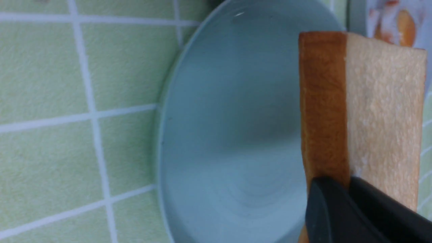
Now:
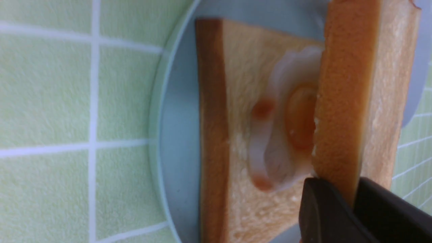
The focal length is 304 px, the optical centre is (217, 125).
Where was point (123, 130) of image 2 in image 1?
[122, 184]
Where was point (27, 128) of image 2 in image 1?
[43, 203]
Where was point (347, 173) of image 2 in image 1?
moved
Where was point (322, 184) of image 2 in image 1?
on the gripper
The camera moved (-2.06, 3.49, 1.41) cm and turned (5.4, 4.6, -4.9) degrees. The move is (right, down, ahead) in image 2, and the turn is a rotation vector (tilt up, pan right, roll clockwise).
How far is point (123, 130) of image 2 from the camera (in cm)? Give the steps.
Match in image 1: (122, 184)
Lens distortion: small
Without the rotation = (122, 184) rotated by (-5.4, -4.6, 4.9) degrees = (86, 207)
Disparity in y = 207 − 130 = 77 px
Pixels from centre = 207 − 125 = 82 px
Depth = (focal length × move down − pixels from centre × move ahead) / disparity = (304 × 3.49 − 82 × 1.41) / 77 = (1060.96 − 115.62) / 77 = 945.34 / 77 = 12.3 cm
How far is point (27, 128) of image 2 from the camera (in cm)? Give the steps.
Match in image 1: (43, 203)
Lens distortion: small
Without the rotation = (43, 203) rotated by (-5.4, -4.6, 4.9) degrees = (-5, 222)
Disparity in y = 222 − 128 = 94 px
Pixels from centre = 222 − 125 = 97 px
Depth = (focal length × move down − pixels from centre × move ahead) / disparity = (304 × 3.49 − 97 × 1.41) / 94 = (1060.96 − 136.77) / 94 = 924.19 / 94 = 9.8 cm
